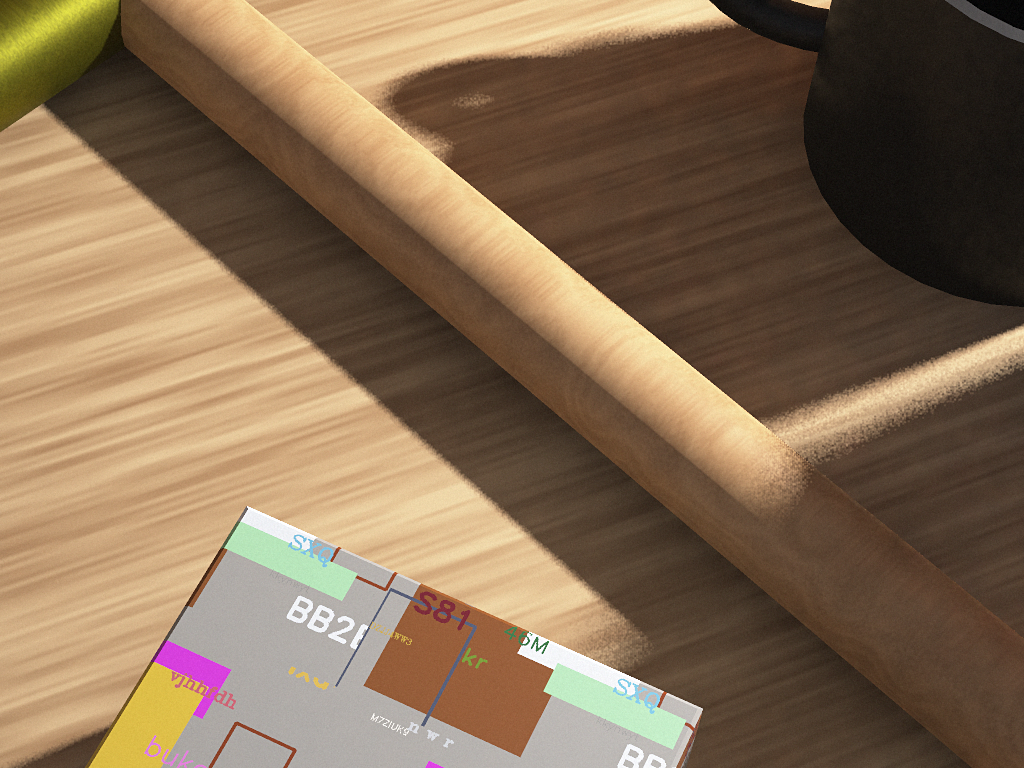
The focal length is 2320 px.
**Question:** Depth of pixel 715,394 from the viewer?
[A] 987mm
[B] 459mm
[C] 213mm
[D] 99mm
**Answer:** B

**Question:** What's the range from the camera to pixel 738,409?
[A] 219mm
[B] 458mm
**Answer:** B

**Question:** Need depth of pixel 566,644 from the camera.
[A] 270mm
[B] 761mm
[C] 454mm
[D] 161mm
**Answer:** C

